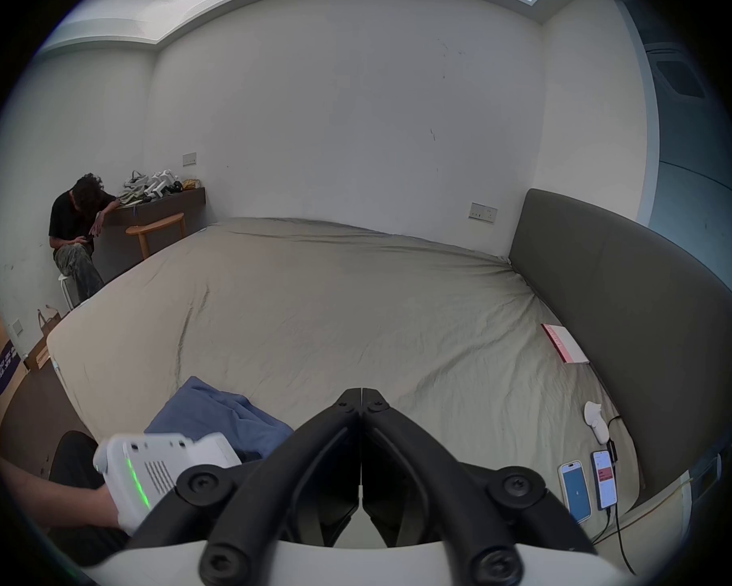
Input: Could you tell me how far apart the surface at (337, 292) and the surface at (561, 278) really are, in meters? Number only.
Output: 0.957
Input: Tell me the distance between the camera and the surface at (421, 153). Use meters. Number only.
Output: 1.135
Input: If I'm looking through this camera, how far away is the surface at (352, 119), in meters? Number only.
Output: 1.081
